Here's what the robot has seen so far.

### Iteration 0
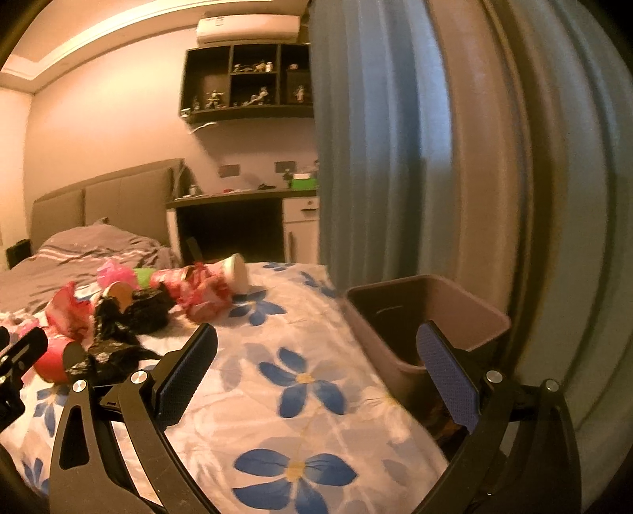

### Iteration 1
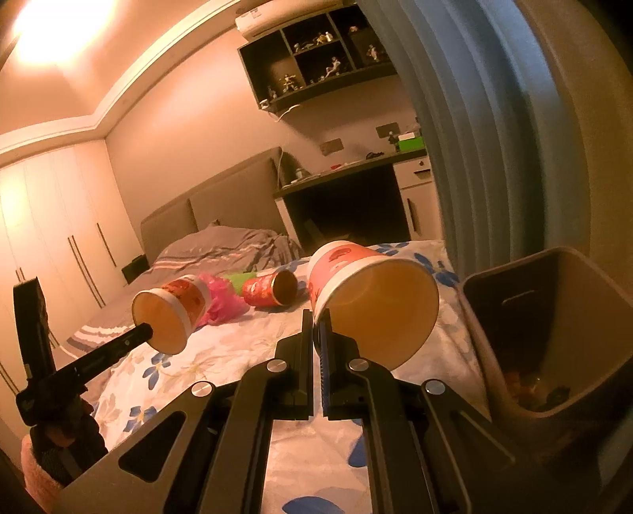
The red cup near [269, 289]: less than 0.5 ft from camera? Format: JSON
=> {"estimate": false}
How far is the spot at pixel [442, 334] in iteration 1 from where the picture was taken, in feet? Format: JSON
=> {"estimate_ft": 0.8}
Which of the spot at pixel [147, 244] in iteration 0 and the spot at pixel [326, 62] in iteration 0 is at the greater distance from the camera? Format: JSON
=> {"estimate": "spot at pixel [147, 244] in iteration 0"}
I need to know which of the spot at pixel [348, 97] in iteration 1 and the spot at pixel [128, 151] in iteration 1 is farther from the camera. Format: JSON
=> {"estimate": "spot at pixel [128, 151] in iteration 1"}
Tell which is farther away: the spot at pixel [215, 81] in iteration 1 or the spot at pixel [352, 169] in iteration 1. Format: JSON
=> {"estimate": "spot at pixel [215, 81] in iteration 1"}
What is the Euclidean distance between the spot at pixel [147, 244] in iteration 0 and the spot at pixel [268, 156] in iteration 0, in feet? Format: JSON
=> {"estimate_ft": 3.7}
